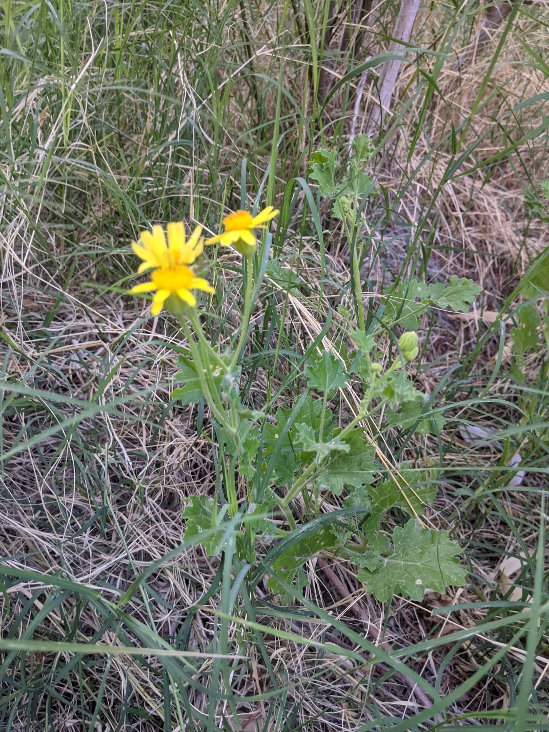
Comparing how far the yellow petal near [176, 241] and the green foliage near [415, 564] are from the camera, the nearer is the yellow petal.
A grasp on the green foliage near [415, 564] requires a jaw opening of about six centimetres.
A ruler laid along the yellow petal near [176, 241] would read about two centimetres.
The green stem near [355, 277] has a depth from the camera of fifty-one centimetres.
